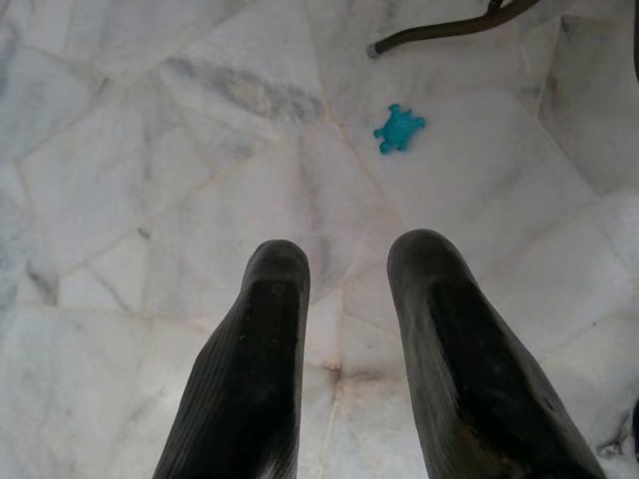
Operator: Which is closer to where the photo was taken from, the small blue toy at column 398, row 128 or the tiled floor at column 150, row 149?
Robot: The small blue toy is closer.
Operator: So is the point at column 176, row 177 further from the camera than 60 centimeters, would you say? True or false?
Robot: True.
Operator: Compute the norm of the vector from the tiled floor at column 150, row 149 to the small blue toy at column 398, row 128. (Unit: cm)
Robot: About 51.7 centimeters, straight-line.
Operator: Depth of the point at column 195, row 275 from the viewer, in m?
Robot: 0.800 meters, roughly.
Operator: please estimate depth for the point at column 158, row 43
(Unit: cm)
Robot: 92.2 centimeters.
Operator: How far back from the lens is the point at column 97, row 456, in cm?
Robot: Approximately 79.0 centimeters.
